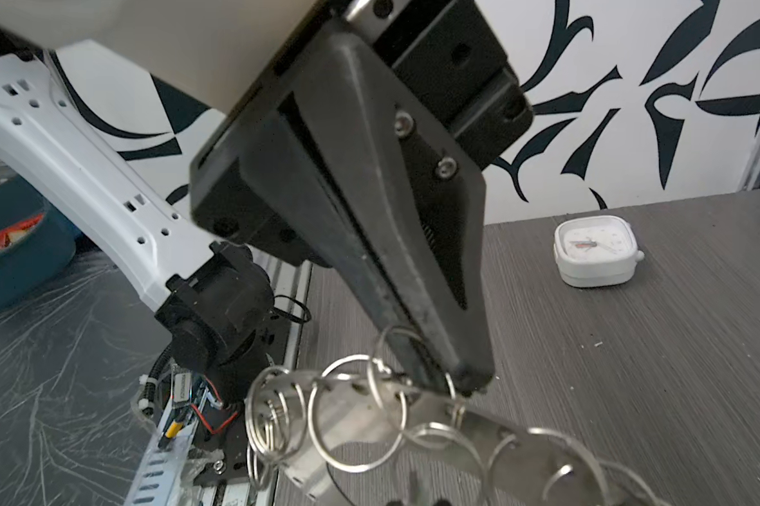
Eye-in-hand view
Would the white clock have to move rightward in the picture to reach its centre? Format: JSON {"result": "no"}
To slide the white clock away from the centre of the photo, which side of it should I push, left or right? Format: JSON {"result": "left"}
